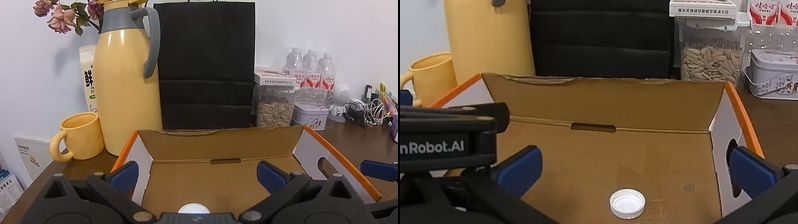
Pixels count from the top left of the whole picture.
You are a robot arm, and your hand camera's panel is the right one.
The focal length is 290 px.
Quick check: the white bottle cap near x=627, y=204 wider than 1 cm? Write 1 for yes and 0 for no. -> 1
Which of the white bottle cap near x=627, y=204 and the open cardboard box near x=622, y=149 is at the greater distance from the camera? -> The open cardboard box, by depth.
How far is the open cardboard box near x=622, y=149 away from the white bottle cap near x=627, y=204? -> I'd say 9.7 cm.
